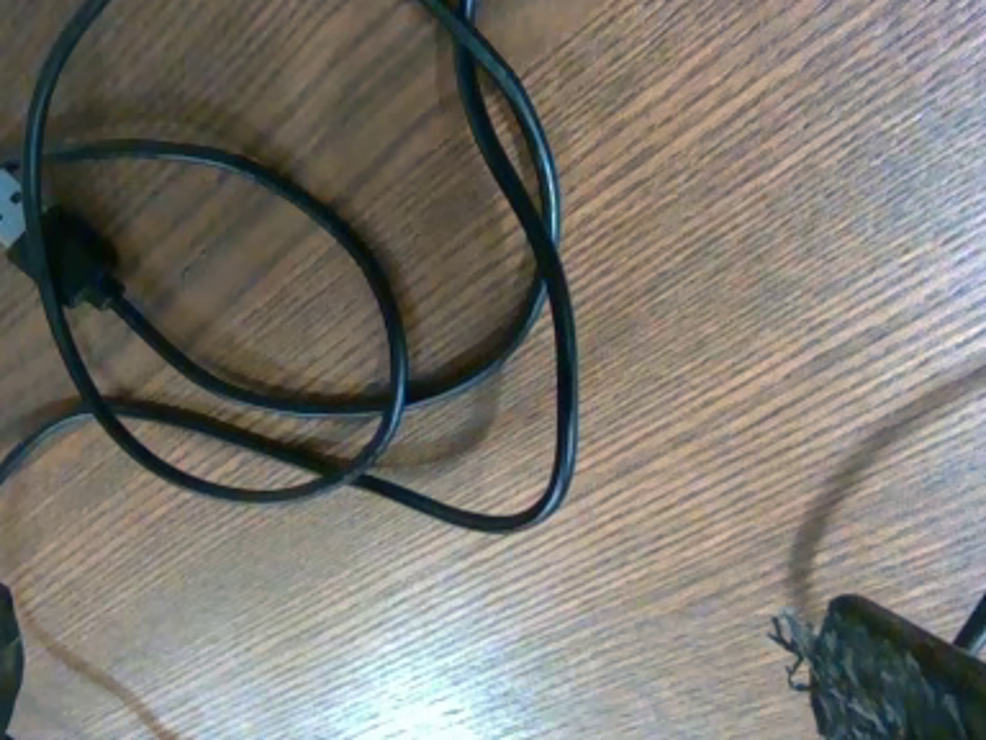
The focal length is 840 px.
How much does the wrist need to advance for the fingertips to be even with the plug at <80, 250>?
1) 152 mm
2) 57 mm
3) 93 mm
3
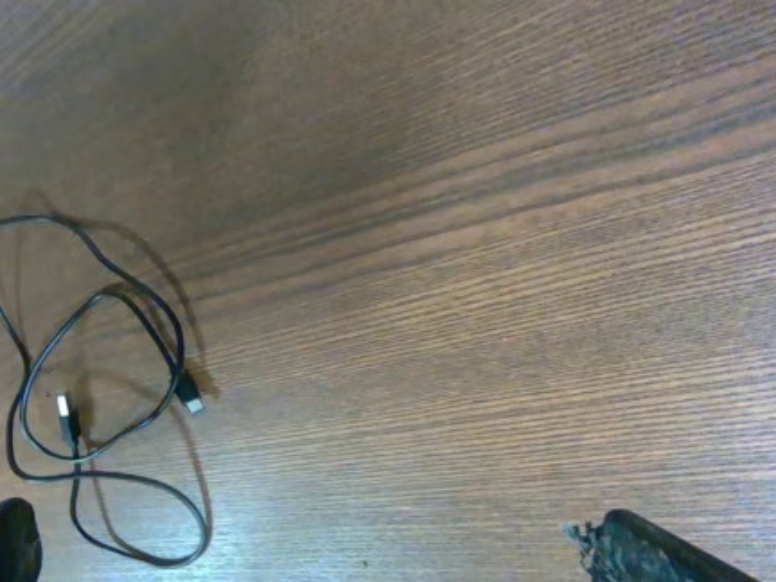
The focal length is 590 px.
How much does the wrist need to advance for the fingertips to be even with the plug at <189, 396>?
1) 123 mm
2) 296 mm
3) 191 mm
3
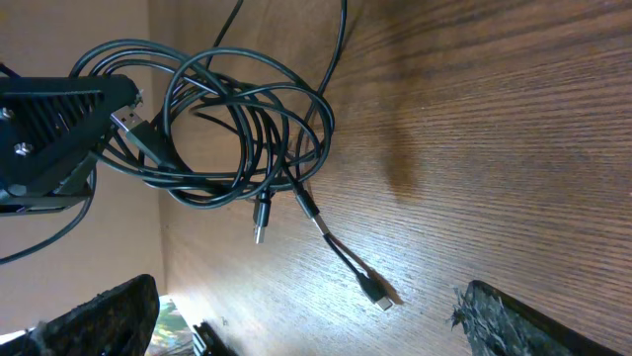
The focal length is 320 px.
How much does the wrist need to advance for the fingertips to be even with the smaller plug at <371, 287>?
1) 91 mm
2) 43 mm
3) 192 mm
1
